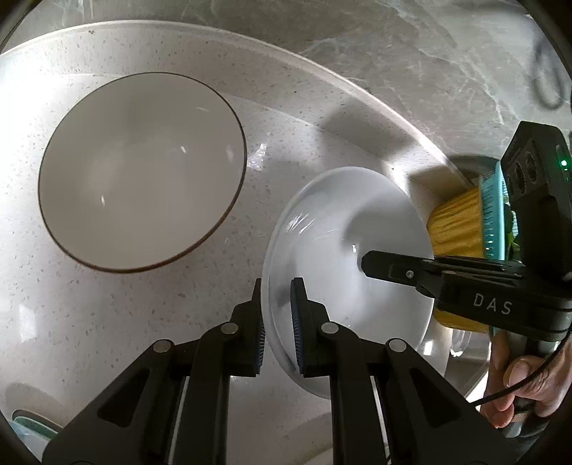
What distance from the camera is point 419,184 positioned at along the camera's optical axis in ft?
0.937

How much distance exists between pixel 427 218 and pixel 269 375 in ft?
1.023

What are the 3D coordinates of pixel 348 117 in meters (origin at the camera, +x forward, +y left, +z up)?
(0.206, -0.079, 0.123)

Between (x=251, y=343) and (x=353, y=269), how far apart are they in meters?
0.109

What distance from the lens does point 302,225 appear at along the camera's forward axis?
0.462ft

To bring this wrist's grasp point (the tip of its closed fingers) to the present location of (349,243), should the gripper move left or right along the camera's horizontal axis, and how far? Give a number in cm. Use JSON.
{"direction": "right", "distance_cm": 5.5}

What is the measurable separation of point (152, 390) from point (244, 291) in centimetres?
11.0

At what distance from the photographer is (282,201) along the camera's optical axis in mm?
179

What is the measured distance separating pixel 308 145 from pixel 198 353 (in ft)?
0.663

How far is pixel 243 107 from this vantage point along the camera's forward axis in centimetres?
18.4

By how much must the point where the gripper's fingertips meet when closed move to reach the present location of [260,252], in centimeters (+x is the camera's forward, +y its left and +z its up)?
(3.2, 1.1, 1.8)

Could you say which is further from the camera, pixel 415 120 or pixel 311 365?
pixel 415 120

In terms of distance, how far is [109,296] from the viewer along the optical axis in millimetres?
110

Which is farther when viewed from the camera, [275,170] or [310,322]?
[275,170]

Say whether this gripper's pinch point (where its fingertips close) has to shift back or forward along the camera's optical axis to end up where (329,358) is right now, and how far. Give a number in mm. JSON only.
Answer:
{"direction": "back", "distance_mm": 66}

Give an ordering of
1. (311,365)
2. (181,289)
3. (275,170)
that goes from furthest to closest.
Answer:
(275,170)
(181,289)
(311,365)

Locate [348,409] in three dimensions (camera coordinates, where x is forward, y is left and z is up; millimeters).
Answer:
(40, -19, -47)

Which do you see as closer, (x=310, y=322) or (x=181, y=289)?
(x=310, y=322)

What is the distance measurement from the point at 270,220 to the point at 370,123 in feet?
0.536

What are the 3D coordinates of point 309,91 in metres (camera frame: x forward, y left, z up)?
(0.180, -0.034, 0.136)

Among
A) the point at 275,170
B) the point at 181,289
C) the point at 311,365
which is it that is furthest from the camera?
the point at 275,170

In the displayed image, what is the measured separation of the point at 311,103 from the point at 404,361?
0.734 feet

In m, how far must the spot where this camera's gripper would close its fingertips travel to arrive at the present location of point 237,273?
0.035

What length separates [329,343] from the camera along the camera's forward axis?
69 mm

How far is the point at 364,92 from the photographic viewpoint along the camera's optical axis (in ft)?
0.581

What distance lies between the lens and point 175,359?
0.060 meters

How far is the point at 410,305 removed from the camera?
0.468 feet
